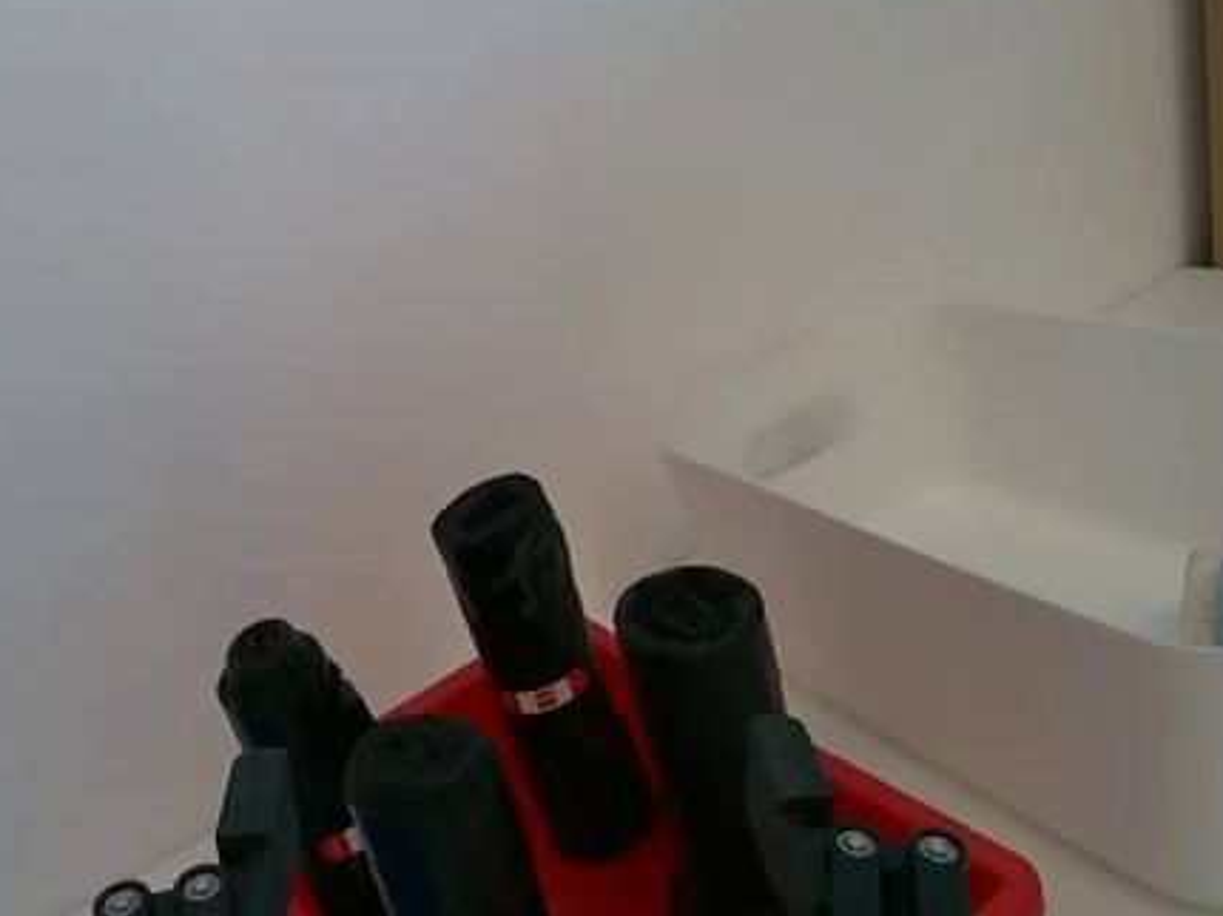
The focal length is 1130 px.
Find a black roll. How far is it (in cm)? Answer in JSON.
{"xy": [499, 533], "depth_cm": 39.4}
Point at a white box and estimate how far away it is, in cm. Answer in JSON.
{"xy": [965, 496], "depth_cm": 61.2}
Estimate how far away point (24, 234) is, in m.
0.458
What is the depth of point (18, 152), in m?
0.451
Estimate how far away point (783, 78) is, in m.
0.633
